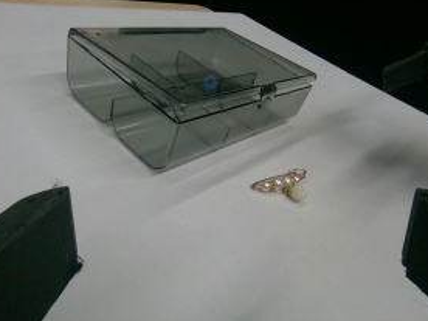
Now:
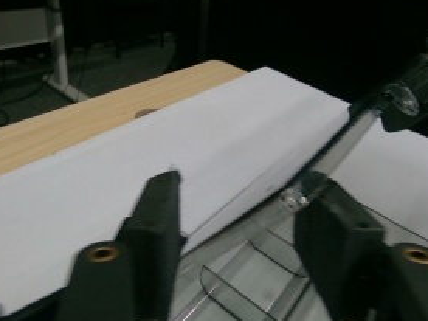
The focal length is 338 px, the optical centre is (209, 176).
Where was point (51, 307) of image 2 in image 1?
on the gripper
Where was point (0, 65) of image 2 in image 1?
hidden
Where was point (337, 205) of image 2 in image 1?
on the gripper
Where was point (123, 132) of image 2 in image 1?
[102, 10]
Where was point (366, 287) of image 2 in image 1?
on the gripper
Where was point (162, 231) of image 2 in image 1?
on the gripper
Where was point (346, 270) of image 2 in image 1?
on the gripper
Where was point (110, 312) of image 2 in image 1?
on the gripper
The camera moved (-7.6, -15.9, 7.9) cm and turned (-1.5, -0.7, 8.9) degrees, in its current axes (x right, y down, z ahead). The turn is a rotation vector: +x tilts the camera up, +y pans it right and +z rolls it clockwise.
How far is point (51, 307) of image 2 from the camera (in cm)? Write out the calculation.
Same point in image 1: it moves with the camera, so can't triangulate
Depth by eye: about 6.5 cm
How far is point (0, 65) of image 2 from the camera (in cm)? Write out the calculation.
Same point in image 1: hidden, so can't triangulate
Depth by eye: about 173.9 cm
